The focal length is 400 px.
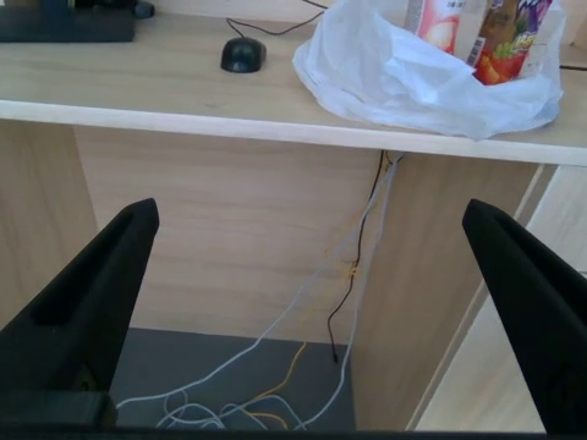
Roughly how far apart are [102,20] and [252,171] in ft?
1.45

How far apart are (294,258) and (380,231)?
0.877 ft

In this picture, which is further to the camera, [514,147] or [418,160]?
[418,160]

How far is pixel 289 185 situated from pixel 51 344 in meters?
0.92

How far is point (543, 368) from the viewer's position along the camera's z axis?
9.3cm

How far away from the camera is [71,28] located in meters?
0.59

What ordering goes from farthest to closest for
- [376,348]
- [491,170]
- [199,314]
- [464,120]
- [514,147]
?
[199,314] > [376,348] > [491,170] > [514,147] > [464,120]

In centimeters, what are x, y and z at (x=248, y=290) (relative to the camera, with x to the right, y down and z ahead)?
(-14.1, 22.0, 123.1)

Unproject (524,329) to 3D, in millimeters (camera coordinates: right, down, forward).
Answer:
(58, 28, 101)

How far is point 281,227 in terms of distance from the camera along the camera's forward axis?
42.07 inches

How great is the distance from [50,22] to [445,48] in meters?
0.58

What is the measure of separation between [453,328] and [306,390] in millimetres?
743

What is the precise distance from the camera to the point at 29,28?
577mm

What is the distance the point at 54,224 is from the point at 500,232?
1.00m

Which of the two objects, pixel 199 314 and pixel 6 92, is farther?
pixel 199 314

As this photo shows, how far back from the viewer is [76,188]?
3.171 ft

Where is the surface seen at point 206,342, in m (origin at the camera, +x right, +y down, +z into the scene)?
(-0.296, 0.415, 1.321)

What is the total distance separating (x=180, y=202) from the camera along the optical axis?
3.384 ft

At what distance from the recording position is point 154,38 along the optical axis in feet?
2.03

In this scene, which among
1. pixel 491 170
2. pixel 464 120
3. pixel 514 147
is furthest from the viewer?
pixel 491 170

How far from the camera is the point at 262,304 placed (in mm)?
1268

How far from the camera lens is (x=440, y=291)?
651 millimetres

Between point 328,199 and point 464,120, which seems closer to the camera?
point 464,120
